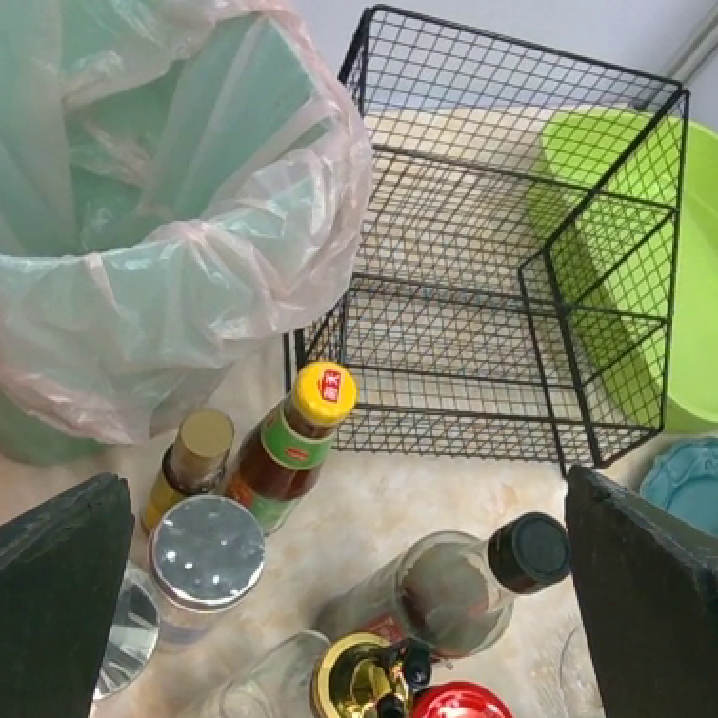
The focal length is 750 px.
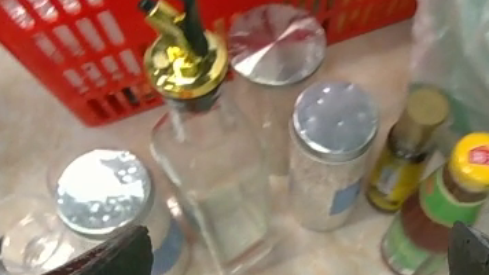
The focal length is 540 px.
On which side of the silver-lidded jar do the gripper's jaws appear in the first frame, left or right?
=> right
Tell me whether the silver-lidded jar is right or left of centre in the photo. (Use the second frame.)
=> right
